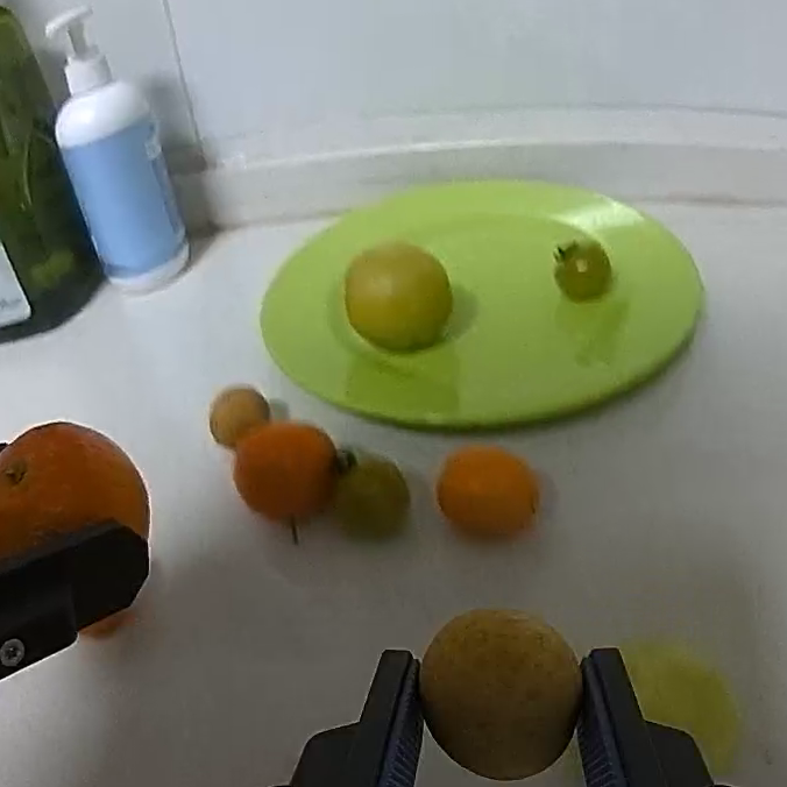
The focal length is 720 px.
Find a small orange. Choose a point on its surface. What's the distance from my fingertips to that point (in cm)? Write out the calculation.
Where the fingertips would meet: pixel (504, 675), depth ≈ 12.9 cm
Small orange: pixel (484, 489), depth ≈ 25.3 cm
Ahead = object depth − fingertip depth = 25.3 − 12.9 = 12.4 cm
Right of the fingertips ≈ -0.6 cm
Down from the fingertips ≈ -3.2 cm
Straight-line distance = √(ahead² + right² + down²) = √(12.4² + (-0.6)² + (-3.2)²) = 12.8 cm
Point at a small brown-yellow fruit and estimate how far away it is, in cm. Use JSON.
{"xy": [500, 694], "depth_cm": 10.8}
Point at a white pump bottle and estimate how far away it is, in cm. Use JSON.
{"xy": [118, 176], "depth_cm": 35.3}
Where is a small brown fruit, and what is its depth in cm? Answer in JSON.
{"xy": [238, 412], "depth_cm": 29.6}
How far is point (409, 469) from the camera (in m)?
0.294
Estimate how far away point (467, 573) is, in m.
0.258
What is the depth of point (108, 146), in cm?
33.8
